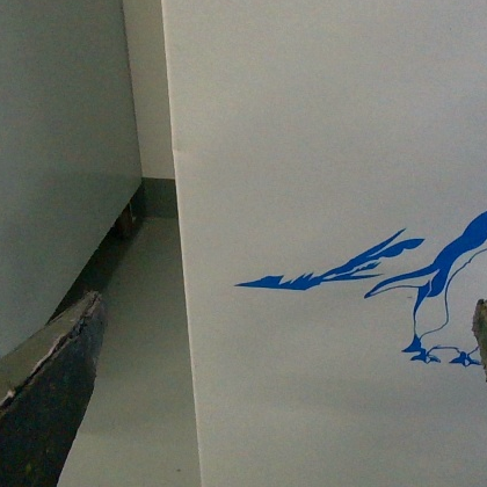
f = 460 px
am I lined up on the fridge at pixel (364, 104) to within 2 centimeters
No

Determine the axial distance between the fingertips and the fridge at pixel (364, 104). Report lengths in centimetres. Reply in plain English.
16.0 centimeters in the pointing direction.

